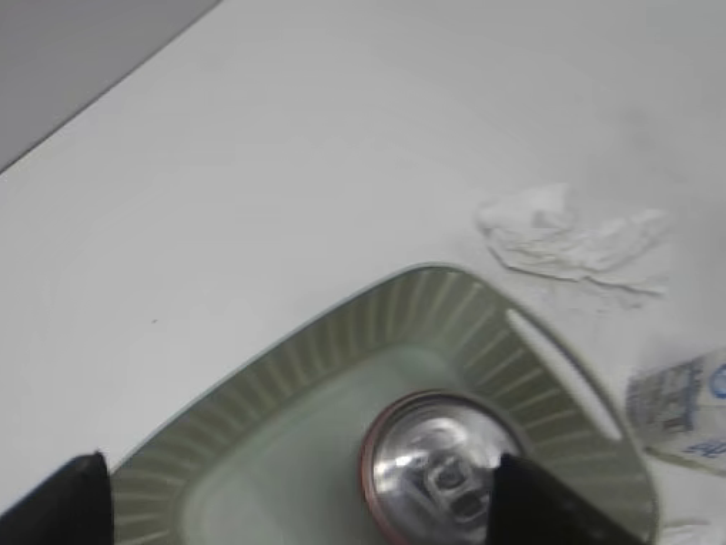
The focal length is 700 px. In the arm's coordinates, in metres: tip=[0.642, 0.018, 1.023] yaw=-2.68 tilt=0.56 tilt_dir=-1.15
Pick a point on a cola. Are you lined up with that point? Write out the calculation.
Cola: pixel (441, 475)
Where the gripper would land: (278, 481)
Error right in the picture ≈ 0.064 m
Error up in the picture ≈ 0.004 m
Picture right, in the arm's axes = (cos(yaw), sin(yaw)) = (cos(-2.68), sin(-2.68)) = (-0.895, -0.445)
Picture up, in the arm's axes = (-sin(yaw), cos(yaw)) = (0.445, -0.895)
Move = error right × picture right + error up × picture up = 0.064 × (-0.895, -0.445) + 0.004 × (0.445, -0.895) = (-0.056, -0.032) m
Target = tip + move = (0.642, 0.018) + (-0.056, -0.032) = (0.586, -0.014) m
Distance to move = √((-0.056)² + (-0.032)²) = 0.064 m
Lined up (within 0.02 m)? 0.064 ≥ 0.02, so no
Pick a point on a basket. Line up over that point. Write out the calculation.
Basket: pixel (295, 414)
Where the gripper would land: (278, 481)
Error right in the picture ≈ 0.008 m
Error up in the picture ≈ 0.034 m
Picture right, in the arm's axes = (cos(yaw), sin(yaw)) = (cos(-2.68), sin(-2.68)) = (-0.895, -0.445)
Picture up, in the arm's axes = (-sin(yaw), cos(yaw)) = (0.445, -0.895)
Move = error right × picture right + error up × picture up = 0.008 × (-0.895, -0.445) + 0.034 × (0.445, -0.895) = (0.008, -0.034) m
Target = tip + move = (0.642, 0.018) + (0.008, -0.034) = (0.650, -0.016) m
Distance to move = √(0.008² + (-0.034)²) = 0.035 m
Lined up to begin with (within 0.02 m)? 0.035 ≥ 0.02, so no
